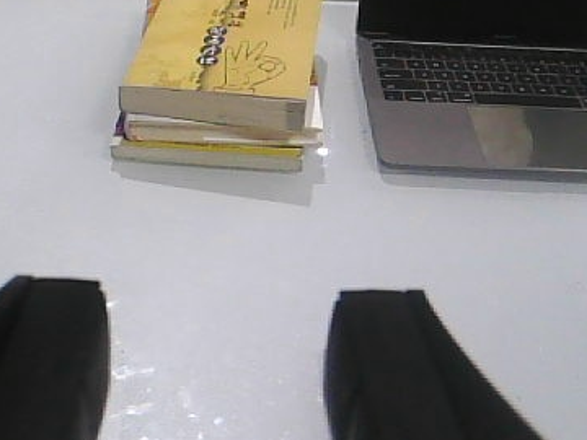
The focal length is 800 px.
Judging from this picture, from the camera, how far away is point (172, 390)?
475 mm

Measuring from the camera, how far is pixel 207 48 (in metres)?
0.64

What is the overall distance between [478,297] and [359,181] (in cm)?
13.5

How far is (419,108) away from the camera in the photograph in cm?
70.1

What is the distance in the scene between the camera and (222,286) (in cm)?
53.9

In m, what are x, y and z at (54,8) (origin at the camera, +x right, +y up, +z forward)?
(-0.247, 0.218, 0.800)

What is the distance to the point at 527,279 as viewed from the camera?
57.2 centimetres

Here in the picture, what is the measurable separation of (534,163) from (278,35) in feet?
0.76

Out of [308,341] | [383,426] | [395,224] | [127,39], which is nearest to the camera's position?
[383,426]

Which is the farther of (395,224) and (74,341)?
(395,224)

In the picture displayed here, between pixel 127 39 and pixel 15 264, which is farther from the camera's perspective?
pixel 127 39

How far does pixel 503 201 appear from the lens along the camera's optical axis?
2.073 ft

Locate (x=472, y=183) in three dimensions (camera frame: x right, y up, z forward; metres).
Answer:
(0.140, 0.030, 0.646)

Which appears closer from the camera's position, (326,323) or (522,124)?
(326,323)

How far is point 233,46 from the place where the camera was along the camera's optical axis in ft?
2.12

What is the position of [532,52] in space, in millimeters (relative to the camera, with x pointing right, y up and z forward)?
(231, 163, 790)

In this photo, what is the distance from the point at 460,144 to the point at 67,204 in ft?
1.05

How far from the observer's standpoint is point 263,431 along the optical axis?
1.514 ft

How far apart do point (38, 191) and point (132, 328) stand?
0.501 ft

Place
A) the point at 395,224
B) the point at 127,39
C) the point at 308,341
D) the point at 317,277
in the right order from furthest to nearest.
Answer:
1. the point at 127,39
2. the point at 395,224
3. the point at 317,277
4. the point at 308,341

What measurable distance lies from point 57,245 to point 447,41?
1.456 feet

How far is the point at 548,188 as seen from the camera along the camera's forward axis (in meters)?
0.65

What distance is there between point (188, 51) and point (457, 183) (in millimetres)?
239
